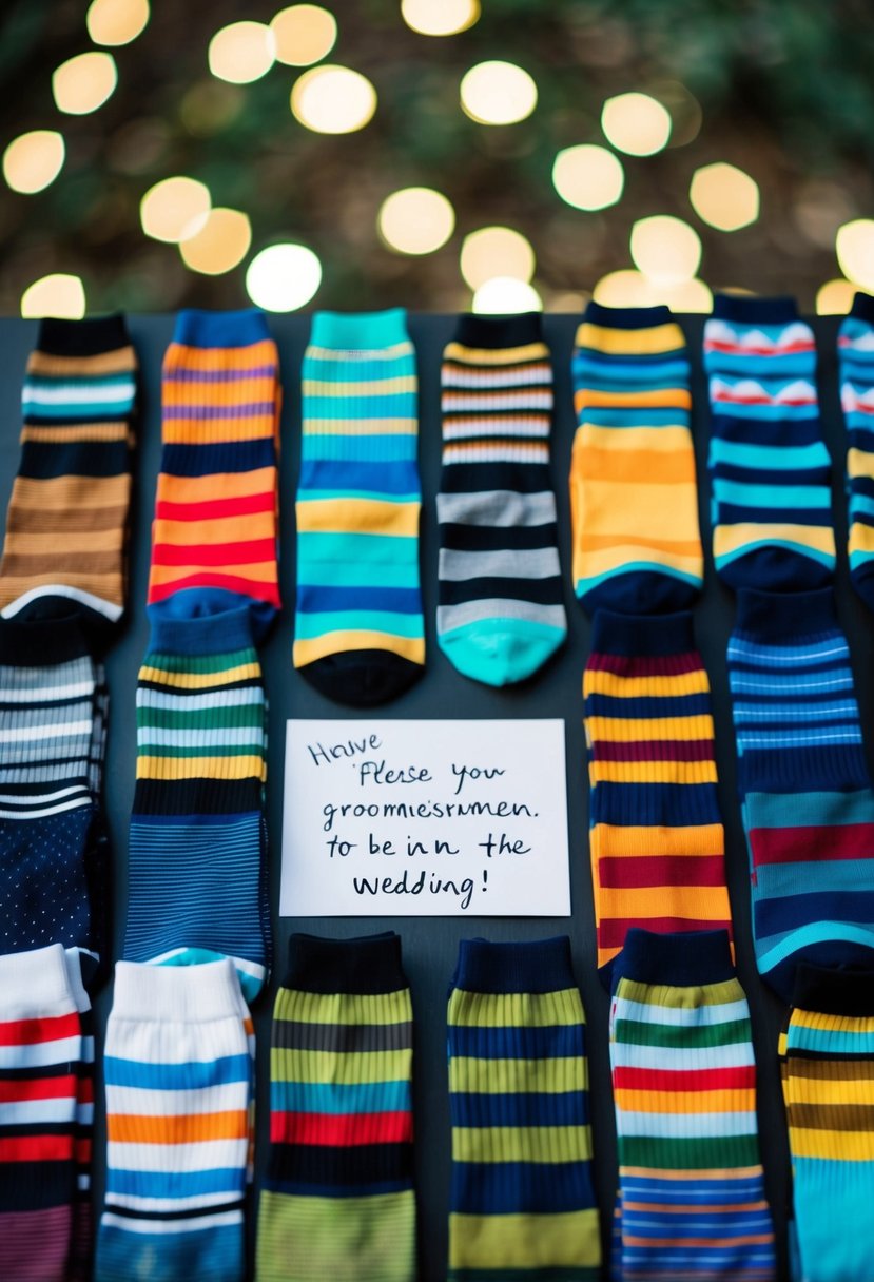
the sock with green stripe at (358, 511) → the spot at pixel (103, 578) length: 16.1 centimeters.
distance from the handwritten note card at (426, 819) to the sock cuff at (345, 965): 9.8 centimeters.
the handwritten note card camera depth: 104.8 centimeters.
